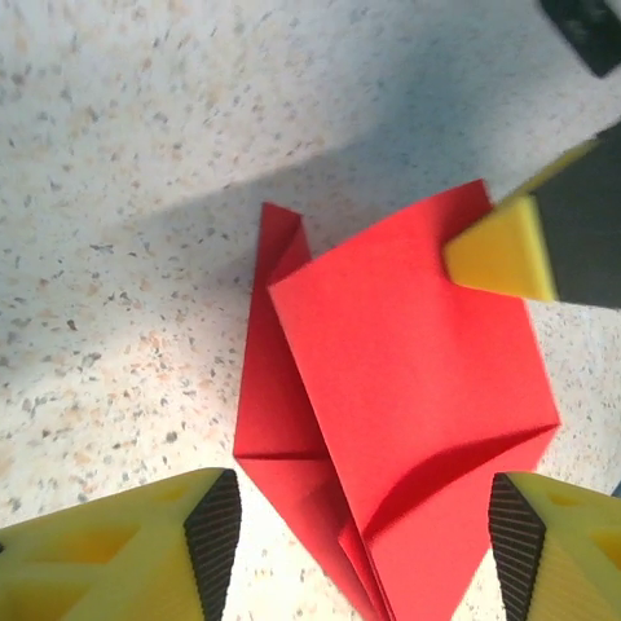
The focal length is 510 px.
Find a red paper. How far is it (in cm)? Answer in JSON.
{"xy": [393, 387], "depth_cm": 17.5}
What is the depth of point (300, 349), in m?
0.154
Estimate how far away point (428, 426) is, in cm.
18.2
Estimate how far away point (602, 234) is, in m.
0.152
